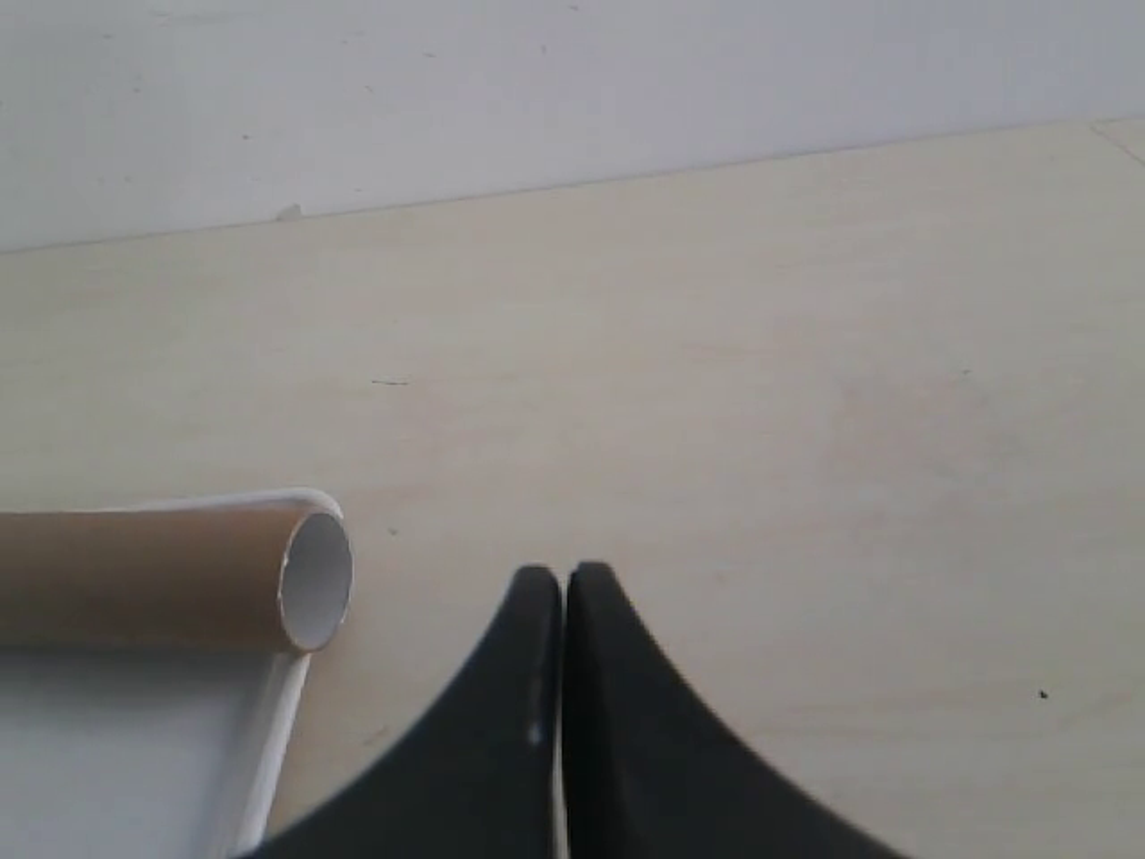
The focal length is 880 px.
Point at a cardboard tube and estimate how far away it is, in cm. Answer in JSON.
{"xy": [217, 580], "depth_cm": 29.6}
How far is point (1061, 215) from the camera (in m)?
0.531
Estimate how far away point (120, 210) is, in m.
0.663
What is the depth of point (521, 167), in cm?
64.5
